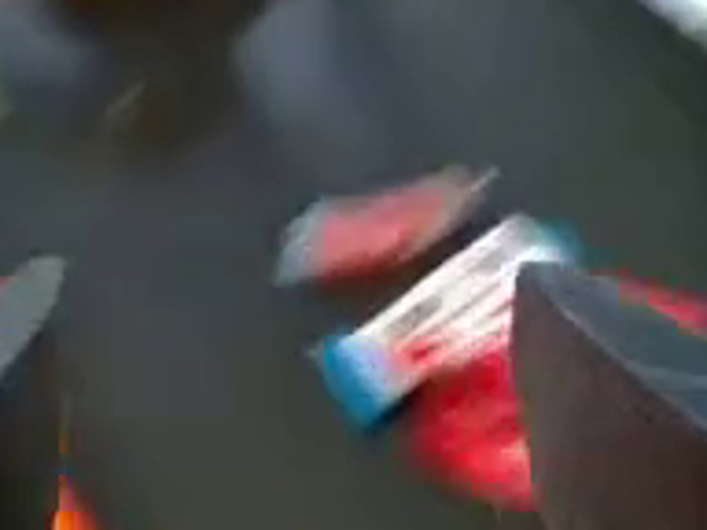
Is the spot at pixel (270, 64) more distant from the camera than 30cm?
Yes
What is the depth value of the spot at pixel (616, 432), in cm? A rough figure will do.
About 10cm
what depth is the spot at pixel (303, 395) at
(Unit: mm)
About 438mm
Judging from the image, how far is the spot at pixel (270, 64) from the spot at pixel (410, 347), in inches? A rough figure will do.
About 6in
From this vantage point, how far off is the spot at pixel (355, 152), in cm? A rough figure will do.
About 49cm
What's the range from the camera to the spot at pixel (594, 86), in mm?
About 492mm
